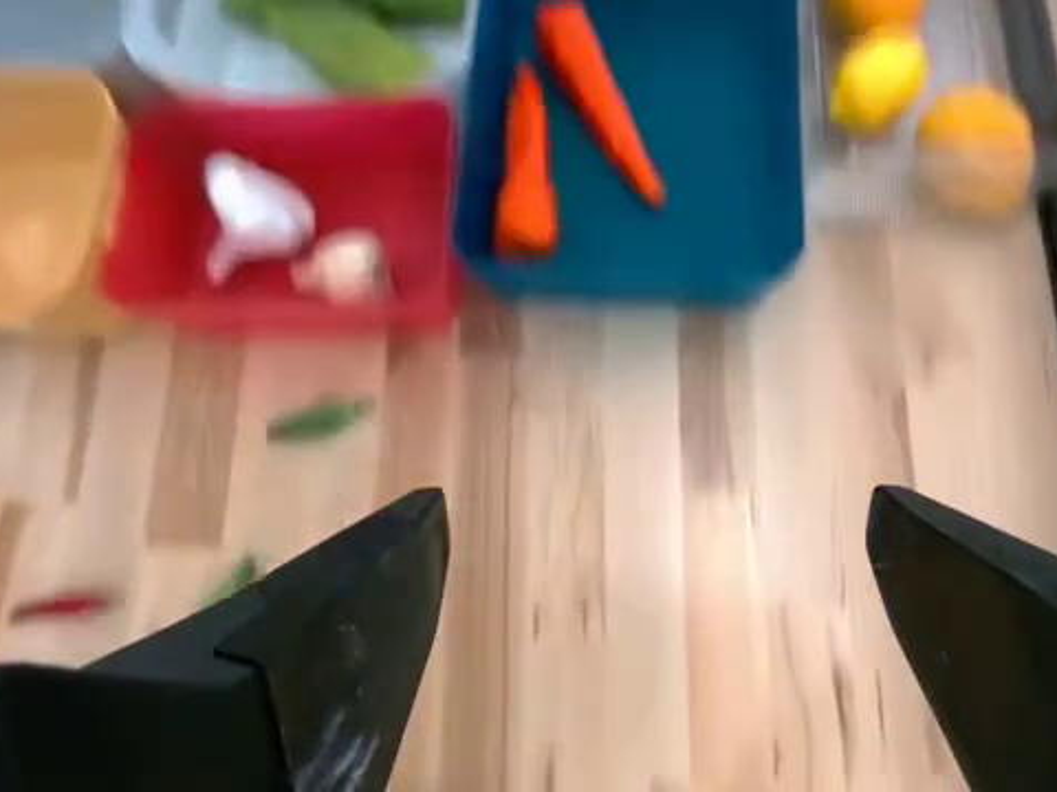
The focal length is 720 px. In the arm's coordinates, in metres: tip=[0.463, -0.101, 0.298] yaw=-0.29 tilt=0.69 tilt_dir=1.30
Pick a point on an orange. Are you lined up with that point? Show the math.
Orange: at (974, 144)
Spot straight below the gripper: (620, 613)
Gap right in the picture ≈ 0.202 m
Gap up in the picture ≈ 0.253 m
Picture right, in the arm's axes = (cos(yaw), sin(yaw)) = (cos(-0.29), sin(-0.29)) = (0.958, -0.286)
Picture up, in the arm's axes = (-sin(yaw), cos(yaw)) = (0.286, 0.958)
Move = gap right × picture right + gap up × picture up = 0.202 × (0.958, -0.286) + 0.253 × (0.286, 0.958) = (0.266, 0.185) m
New position = tip + move = (0.463, -0.101) + (0.266, 0.185) = (0.729, 0.084) m
Distance to move = √(0.266² + 0.185²) = 0.324 m
Lined up (within 0.02 m)? 0.324 ≥ 0.02, so no
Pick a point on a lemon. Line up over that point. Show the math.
Lemon: at (881, 80)
Spot straight below the gripper: (620, 613)
Gap right in the picture ≈ 0.159 m
Gap up in the picture ≈ 0.308 m
Picture right, in the arm's axes = (cos(yaw), sin(yaw)) = (cos(-0.29), sin(-0.29)) = (0.958, -0.286)
Picture up, in the arm's axes = (-sin(yaw), cos(yaw)) = (0.286, 0.958)
Move = gap right × picture right + gap up × picture up = 0.159 × (0.958, -0.286) + 0.308 × (0.286, 0.958) = (0.240, 0.250) m
New position = tip + move = (0.463, -0.101) + (0.240, 0.250) = (0.703, 0.149) m
Distance to move = √(0.240² + 0.250²) = 0.347 m
Lined up to begin with (within 0.02 m)? 0.347 ≥ 0.02, so no
